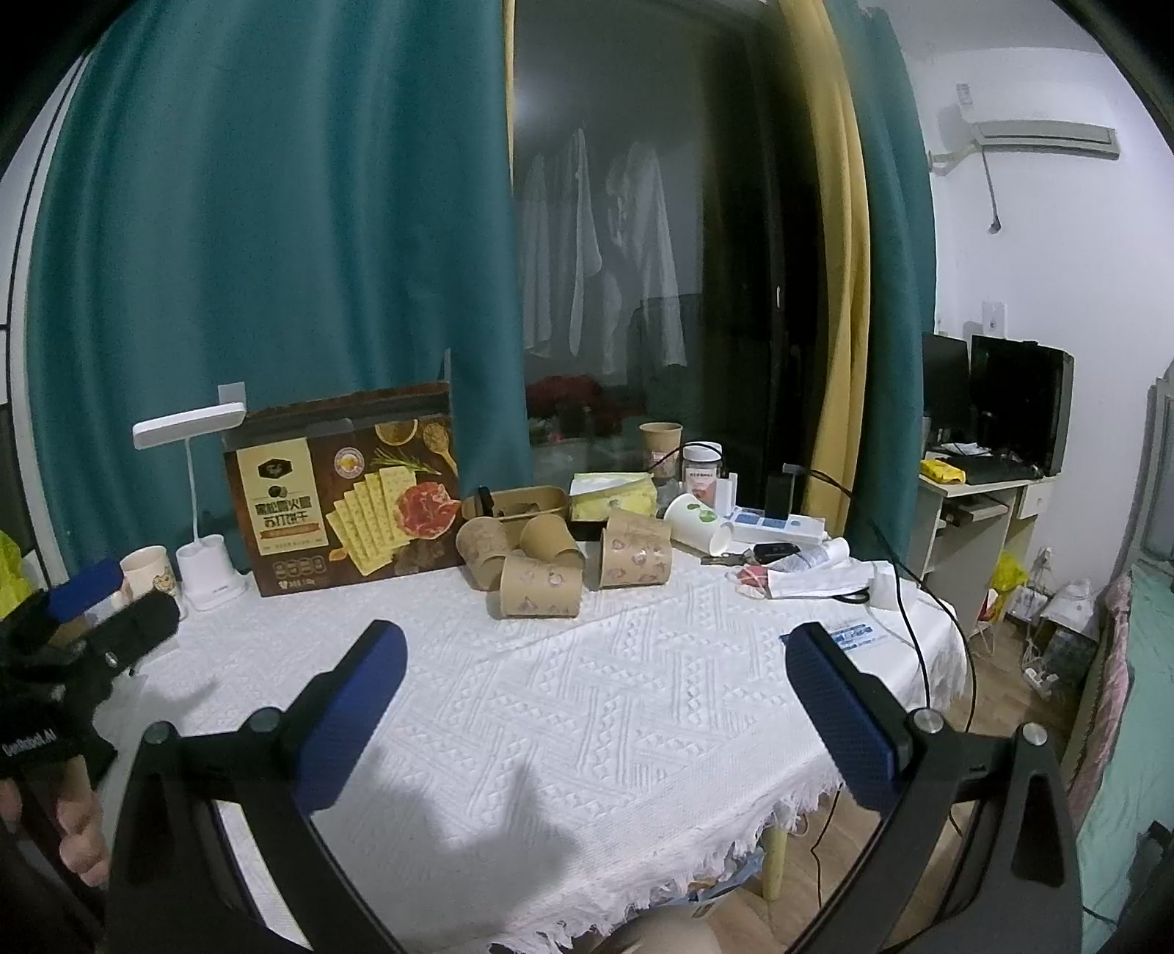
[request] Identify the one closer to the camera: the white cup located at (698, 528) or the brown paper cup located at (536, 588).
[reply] The brown paper cup is closer.
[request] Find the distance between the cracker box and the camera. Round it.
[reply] Looks like 21 inches.
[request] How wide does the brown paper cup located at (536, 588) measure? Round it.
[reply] I'd put it at 2 inches.
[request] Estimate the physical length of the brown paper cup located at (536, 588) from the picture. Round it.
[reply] I make the brown paper cup located at (536, 588) about 3 inches.
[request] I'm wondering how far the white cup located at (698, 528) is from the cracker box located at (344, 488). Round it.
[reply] Best guess: 19 inches.
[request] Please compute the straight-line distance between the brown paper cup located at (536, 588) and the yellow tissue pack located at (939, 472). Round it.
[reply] Estimated: 42 inches.
